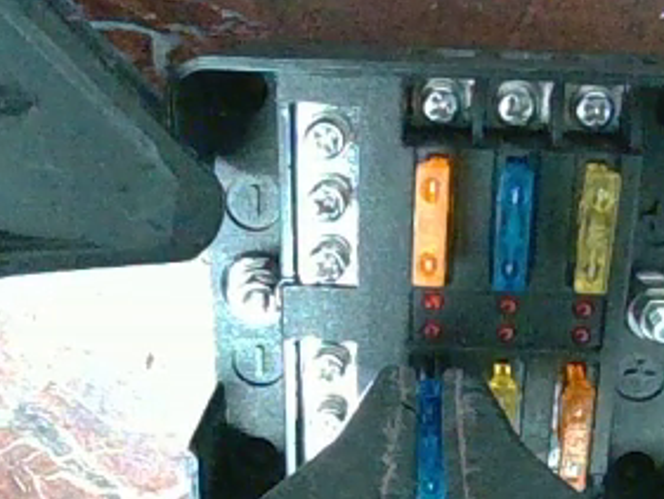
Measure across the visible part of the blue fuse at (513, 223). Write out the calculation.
Actual size ≈ 2.1 cm
Edge pixels: (510, 292), (517, 157)
Size in the image = √((517 − 510)² + (292 − 157)²) = 135 px
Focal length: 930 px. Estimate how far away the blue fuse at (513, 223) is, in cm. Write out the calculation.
Distance from the camera = focal length × actual size / size in the image = 930 × 2.1 / 135 = 14.5 cm
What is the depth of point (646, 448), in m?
0.17
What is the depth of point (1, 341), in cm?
18.5
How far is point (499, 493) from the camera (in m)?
0.09
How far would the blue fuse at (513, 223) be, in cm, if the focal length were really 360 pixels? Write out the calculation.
Distance from the camera = focal length × actual size / size in the image = 360 × 2.1 / 135 = 5.6 cm
